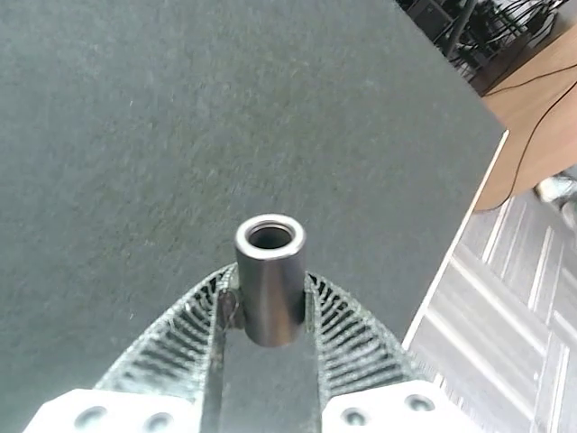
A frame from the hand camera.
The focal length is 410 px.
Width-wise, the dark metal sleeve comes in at 1.8 centimeters.
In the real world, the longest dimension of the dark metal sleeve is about 4.0 centimeters.
